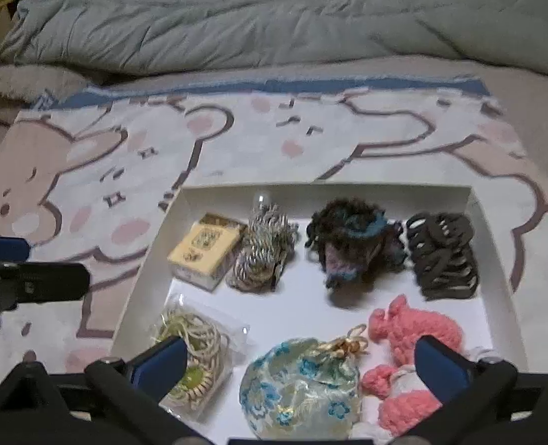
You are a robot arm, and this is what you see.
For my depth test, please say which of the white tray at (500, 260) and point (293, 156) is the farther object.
Point (293, 156)
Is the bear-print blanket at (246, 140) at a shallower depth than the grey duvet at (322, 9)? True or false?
True
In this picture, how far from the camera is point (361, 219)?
32.8 cm
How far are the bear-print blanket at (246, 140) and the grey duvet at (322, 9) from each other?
42.8 cm
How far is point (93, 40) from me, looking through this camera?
72.5 cm
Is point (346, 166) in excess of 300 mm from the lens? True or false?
True
